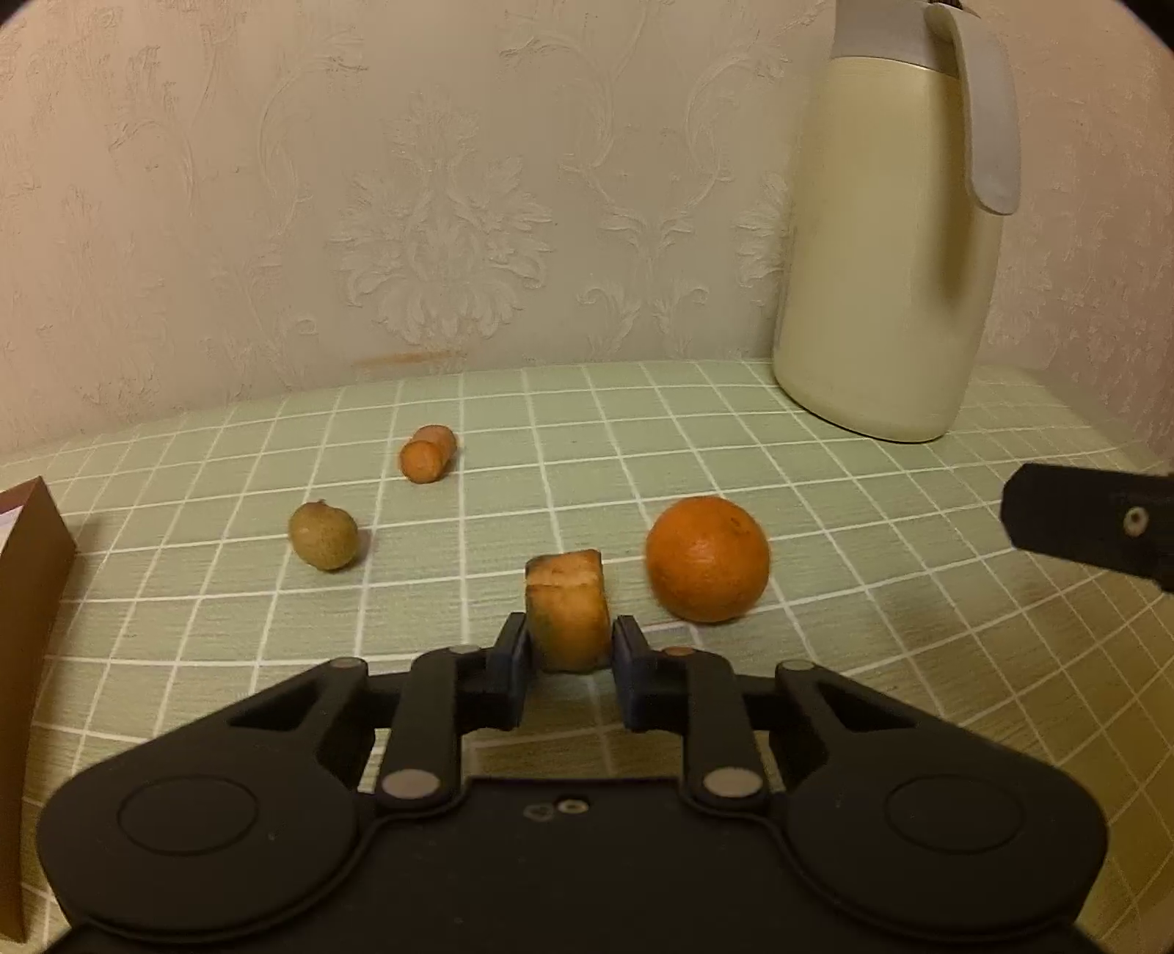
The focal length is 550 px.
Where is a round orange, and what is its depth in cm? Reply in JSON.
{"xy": [707, 560], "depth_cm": 16.2}
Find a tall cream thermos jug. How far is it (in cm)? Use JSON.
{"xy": [894, 243], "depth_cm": 21.6}
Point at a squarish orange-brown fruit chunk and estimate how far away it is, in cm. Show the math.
Pixel: (567, 609)
Endpoints: (528, 620), (608, 608)
Size in pixels = √((608 - 528)² + (620 - 608)²) = 81 px
Real size ≈ 2.0 cm
Distance = focal length · real size / size in pixels = 550 · 2.0 / 81 = 13.6 cm
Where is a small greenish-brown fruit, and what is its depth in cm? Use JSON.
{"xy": [323, 536], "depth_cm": 18.2}
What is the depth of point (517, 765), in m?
0.14
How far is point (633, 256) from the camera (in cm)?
32.9
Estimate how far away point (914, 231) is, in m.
0.21
